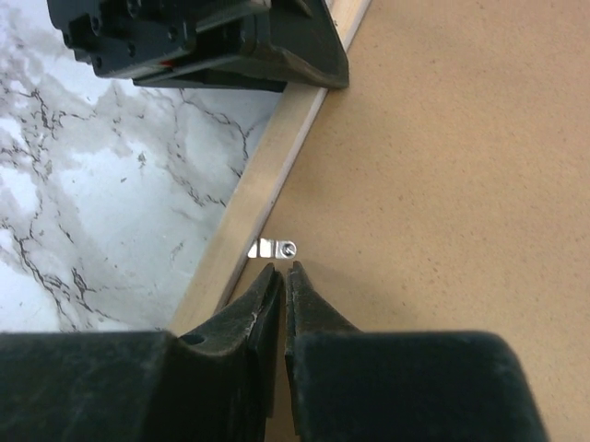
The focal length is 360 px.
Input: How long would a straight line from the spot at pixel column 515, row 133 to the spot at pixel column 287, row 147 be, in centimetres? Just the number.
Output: 9.8
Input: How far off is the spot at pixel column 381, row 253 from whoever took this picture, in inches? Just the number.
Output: 6.1
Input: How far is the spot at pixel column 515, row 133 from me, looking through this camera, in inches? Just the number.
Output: 6.0
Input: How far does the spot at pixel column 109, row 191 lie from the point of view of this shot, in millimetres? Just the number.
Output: 185
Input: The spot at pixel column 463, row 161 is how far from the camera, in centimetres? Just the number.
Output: 15.5
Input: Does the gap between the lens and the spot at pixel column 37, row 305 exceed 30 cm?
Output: no
